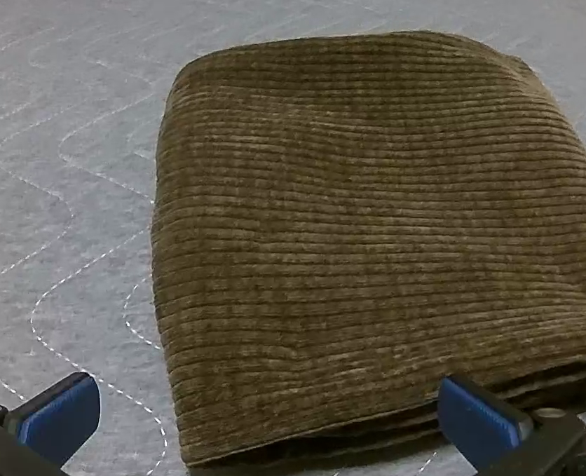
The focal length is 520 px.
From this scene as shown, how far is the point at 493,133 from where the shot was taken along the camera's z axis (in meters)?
0.31

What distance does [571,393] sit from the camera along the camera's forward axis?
0.24 metres

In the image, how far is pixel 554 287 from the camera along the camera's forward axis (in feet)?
0.83

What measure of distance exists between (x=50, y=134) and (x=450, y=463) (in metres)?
0.34

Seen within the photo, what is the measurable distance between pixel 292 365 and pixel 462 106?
204 mm

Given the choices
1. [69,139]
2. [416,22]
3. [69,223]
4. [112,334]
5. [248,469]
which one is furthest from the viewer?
[416,22]

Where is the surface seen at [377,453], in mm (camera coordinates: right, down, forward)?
(40, 99, 225)

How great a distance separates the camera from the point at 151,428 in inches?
8.72

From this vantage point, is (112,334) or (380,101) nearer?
(112,334)

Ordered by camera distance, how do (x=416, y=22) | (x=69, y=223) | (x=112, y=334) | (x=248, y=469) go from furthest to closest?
(x=416, y=22)
(x=69, y=223)
(x=112, y=334)
(x=248, y=469)

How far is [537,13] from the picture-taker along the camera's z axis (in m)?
0.68

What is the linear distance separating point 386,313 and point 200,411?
0.09m

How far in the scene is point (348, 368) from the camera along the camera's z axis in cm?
20.9

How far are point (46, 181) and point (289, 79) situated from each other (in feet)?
0.56

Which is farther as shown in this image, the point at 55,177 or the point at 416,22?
the point at 416,22

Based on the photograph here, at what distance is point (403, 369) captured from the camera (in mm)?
209

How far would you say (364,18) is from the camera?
21.46 inches

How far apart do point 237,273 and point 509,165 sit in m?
0.18

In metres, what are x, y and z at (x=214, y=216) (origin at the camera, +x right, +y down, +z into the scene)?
(-0.037, -0.010, 0.244)

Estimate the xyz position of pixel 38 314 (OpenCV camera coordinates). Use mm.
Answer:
(-135, 40, 252)

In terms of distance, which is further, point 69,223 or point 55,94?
point 55,94

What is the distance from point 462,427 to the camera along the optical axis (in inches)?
4.83

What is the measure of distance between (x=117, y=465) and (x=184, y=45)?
1.237 ft
